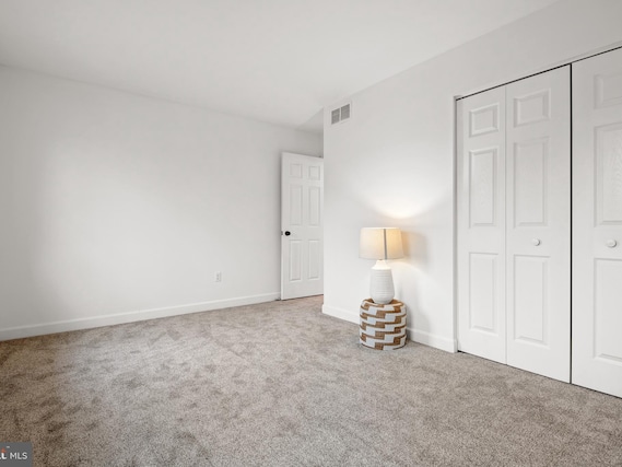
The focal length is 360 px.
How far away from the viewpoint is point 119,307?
3734mm

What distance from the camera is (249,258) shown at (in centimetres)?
470

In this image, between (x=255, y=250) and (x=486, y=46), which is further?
(x=255, y=250)

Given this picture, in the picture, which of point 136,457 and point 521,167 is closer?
point 136,457

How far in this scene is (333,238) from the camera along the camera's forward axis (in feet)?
13.3

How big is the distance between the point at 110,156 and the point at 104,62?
0.93 metres

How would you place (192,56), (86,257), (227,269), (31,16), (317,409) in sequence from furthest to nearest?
(227,269) → (86,257) → (192,56) → (31,16) → (317,409)

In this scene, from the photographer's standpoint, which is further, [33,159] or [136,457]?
[33,159]

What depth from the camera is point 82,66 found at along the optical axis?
10.4 feet

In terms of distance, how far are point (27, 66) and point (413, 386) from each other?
13.6ft

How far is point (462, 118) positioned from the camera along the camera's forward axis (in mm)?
2871

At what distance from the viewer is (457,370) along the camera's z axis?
2501 mm

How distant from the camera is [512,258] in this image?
2.58 meters

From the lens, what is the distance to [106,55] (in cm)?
298

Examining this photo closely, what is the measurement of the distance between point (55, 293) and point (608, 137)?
14.9 feet

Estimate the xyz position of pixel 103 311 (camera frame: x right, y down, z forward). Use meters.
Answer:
(-2.14, 0.80, 3.64)

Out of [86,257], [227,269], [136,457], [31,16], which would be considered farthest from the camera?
[227,269]

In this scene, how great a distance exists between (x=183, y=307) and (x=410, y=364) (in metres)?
2.69

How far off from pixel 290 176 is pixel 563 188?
3274 millimetres

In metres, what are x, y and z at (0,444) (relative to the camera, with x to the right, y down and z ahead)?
(-1.39, 0.95, 1.58)

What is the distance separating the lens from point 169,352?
112 inches

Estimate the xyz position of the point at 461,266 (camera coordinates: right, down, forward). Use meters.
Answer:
(1.21, 0.26, 2.88)

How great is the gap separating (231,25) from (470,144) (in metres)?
2.02
